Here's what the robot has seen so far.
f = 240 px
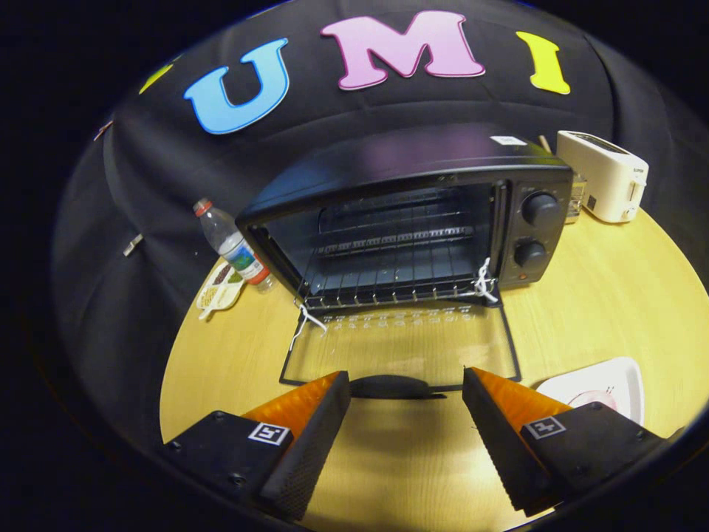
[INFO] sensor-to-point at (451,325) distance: 26.4 centimeters.
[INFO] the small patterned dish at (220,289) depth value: 44.9 centimeters.
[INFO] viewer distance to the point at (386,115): 47.5 centimeters.
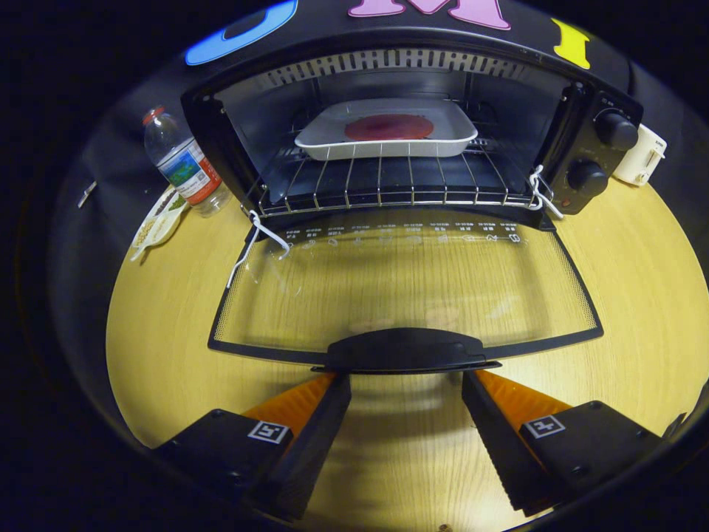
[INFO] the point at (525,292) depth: 15.4 centimeters.
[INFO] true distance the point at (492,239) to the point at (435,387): 15.1 centimeters.
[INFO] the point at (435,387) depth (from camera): 13.5 centimeters.
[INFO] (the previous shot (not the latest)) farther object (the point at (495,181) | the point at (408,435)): The point at (408,435).
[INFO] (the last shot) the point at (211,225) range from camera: 25.2 centimeters.
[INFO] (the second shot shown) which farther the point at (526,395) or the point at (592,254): The point at (592,254).
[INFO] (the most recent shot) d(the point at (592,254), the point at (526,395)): 19.7 centimeters.
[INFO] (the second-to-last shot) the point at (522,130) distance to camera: 43.0 centimeters.
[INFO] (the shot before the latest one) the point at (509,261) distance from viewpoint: 20.1 centimeters.
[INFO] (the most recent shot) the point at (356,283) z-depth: 18.6 centimeters.
